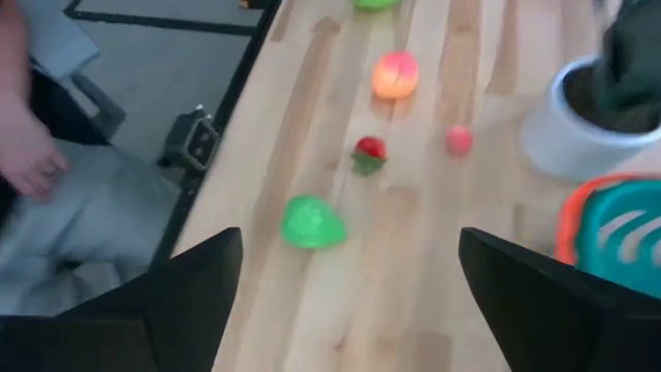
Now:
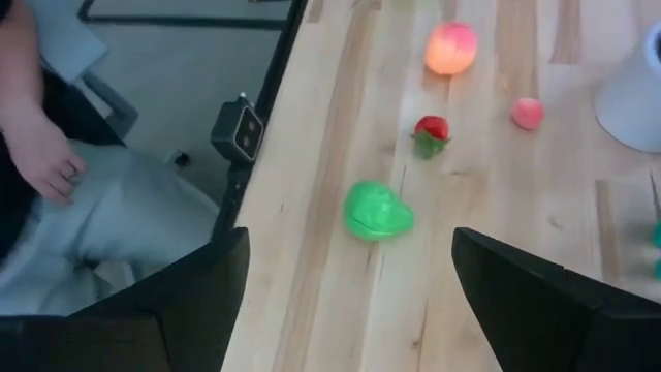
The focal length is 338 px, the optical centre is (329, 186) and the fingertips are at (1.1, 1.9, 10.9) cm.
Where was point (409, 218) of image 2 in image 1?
[340, 230]
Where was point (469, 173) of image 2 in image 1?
[402, 190]
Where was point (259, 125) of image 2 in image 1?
[213, 136]
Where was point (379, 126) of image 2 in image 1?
[326, 143]
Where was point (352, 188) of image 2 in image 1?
[289, 201]
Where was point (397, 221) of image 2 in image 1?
[328, 233]
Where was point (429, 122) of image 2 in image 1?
[367, 143]
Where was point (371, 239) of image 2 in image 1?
[305, 248]
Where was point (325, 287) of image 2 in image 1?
[262, 291]
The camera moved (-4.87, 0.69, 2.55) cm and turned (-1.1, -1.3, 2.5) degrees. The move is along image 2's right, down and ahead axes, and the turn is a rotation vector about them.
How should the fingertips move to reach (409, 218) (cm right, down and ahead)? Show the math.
In image 1: (340, 230)
Lens distortion: small
Without the rotation = (340, 230) rotated by (1.1, 1.3, -2.5) degrees = (349, 223)
Shift in x = 349 − 409 = -60 px
Pixels from centre = 349 − 329 = 20 px
Depth = (focal length × move right − pixels from centre × move ahead) ÷ shift = (338 × (-4.87) − 20 × 2.55) ÷ (-60) = (-1646.06 − 51) ÷ (-60) = -1697.06 ÷ (-60) = 28.3 cm
Right of the camera = (x − centre x) × depth ÷ focal length = (409 − 329) × 28.3 ÷ 338 = 6.7 cm
Down from the camera = (y − centre y) × depth ÷ focal length = (218 − 186) × 28.3 ÷ 338 = 2.7 cm
Offset = (right, down, depth) − fingertips = (6.7, 2.7, 28.3) − (1.1, 1.9, 10.9) = (5.6, 0.8, 17.4) cm
Between the fingers? no
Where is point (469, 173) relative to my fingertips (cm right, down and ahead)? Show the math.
In image 1: (402, 190)
Lens distortion: small
Without the rotation = (402, 190) rotated by (1.1, 1.3, -2.5) degrees = (410, 180)
Shift in x = 410 − 469 = -59 px
Pixels from centre = 410 − 329 = 81 px
Depth = (focal length × move right − pixels from centre × move ahead) ÷ shift = (338 × (-4.87) − 81 × 2.55) ÷ (-59) = (-1646.06 − 206.55) ÷ (-59) = -1852.61 ÷ (-59) = 31.4 cm
Right of the camera = (x − centre x) × depth ÷ focal length = (469 − 329) × 31.4 ÷ 338 = 13.0 cm
Down from the camera = (y − centre y) × depth ÷ focal length = (173 − 186) × 31.4 ÷ 338 = -1.2 cm
Offset = (right, down, depth) − fingertips = (13.0, -1.2, 31.4) − (1.1, 1.9, 10.9) = (11.9, -3.1, 20.5) cm
Between the fingers? no
